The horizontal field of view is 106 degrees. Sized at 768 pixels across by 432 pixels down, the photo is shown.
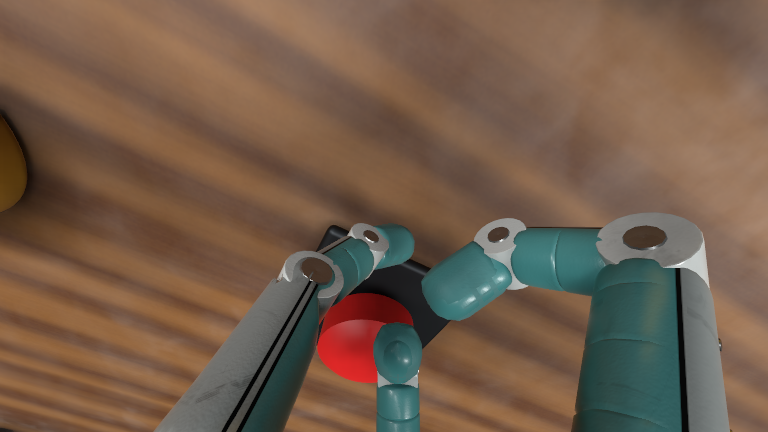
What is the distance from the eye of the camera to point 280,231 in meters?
0.17

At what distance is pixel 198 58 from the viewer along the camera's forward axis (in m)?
0.13

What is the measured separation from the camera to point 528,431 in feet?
0.90

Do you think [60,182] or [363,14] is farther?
[60,182]

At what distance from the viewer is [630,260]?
0.06 metres

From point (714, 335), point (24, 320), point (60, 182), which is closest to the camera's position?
point (714, 335)

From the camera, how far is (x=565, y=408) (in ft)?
0.83

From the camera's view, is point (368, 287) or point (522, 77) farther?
point (368, 287)

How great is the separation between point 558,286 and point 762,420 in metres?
0.36

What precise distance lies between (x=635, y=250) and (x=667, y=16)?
113mm

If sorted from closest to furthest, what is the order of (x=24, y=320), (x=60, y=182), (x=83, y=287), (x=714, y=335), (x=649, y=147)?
(x=714, y=335) < (x=649, y=147) < (x=60, y=182) < (x=83, y=287) < (x=24, y=320)

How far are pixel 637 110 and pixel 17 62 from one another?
0.905 ft

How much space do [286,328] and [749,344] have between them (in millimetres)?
315

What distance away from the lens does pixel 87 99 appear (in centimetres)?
13.7

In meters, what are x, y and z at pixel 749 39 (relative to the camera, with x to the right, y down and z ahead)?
(0.144, -0.069, 0.116)

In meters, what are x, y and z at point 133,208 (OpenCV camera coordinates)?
(-0.142, -0.004, 0.167)

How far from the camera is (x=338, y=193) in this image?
15.7cm

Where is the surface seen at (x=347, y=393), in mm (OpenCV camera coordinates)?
(-32, 154, 255)

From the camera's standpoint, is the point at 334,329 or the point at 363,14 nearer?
the point at 363,14

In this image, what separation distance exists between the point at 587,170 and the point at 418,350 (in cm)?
12.0

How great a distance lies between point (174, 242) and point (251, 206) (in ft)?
0.20

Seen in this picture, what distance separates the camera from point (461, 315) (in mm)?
88

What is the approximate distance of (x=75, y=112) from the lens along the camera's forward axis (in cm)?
14.1
